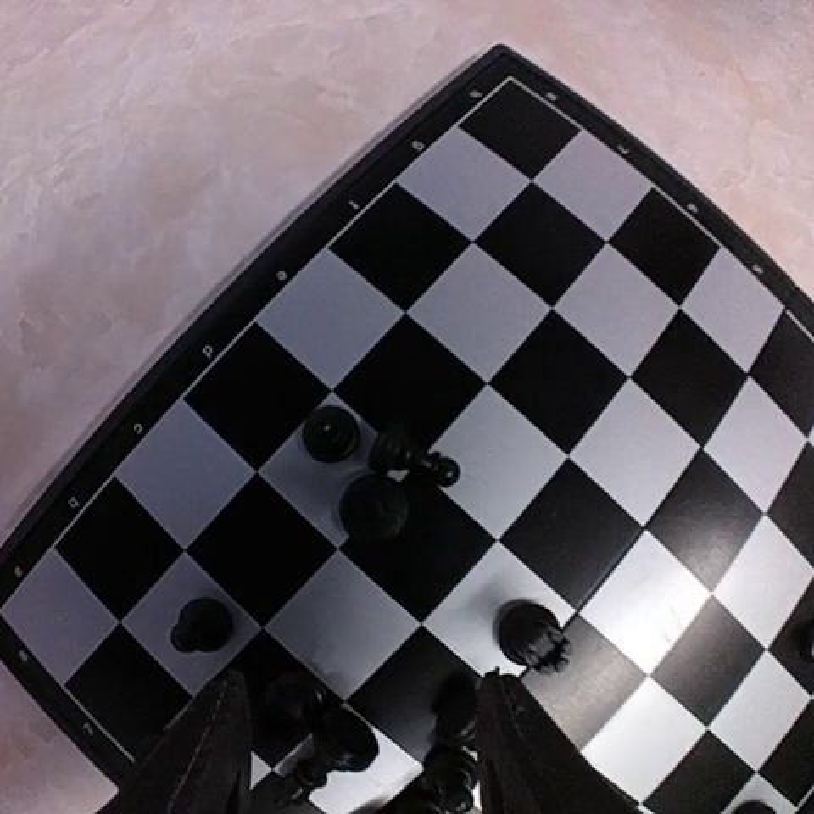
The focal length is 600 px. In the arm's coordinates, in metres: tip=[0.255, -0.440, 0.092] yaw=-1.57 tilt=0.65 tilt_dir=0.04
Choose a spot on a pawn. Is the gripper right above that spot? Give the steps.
Pawn: at (204, 628)
Spot straight below the gripper: (369, 636)
Error right in the picture ≈ -0.045 m
Error up in the picture ≈ 0.003 m
Picture right, in the arm's axes = (cos(yaw), sin(yaw)) = (cos(-1.57), sin(-1.57)) = (0.001, -1.000)
Picture up, in the arm's axes = (-sin(yaw), cos(yaw)) = (1.000, 0.001)
Move = error right × picture right + error up × picture up = -0.045 × (0.001, -1.000) + 0.003 × (1.000, 0.001) = (0.003, 0.045) m
New position = tip + move = (0.255, -0.440) + (0.003, 0.045) = (0.258, -0.395) m
Distance to move = √(0.003² + 0.045²) = 0.045 m
Lined up (within 0.02 m)? 0.045 ≥ 0.02, so no
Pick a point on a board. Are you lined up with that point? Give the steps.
Board: at (512, 287)
Spot straight below the gripper: (369, 636)
Error right in the picture ≈ 0.046 m
Error up in the picture ≈ 0.100 m
Picture right, in the arm's axes = (cos(yaw), sin(yaw)) = (cos(-1.57), sin(-1.57)) = (0.001, -1.000)
Picture up, in the arm's axes = (-sin(yaw), cos(yaw)) = (1.000, 0.001)
Move = error right × picture right + error up × picture up = 0.046 × (0.001, -1.000) + 0.100 × (1.000, 0.001) = (0.100, -0.046) m
New position = tip + move = (0.255, -0.440) + (0.100, -0.046) = (0.355, -0.486) m
Distance to move = √(0.100² + (-0.046)²) = 0.110 m
Lined up (within 0.02 m)? 0.110 ≥ 0.02, so no
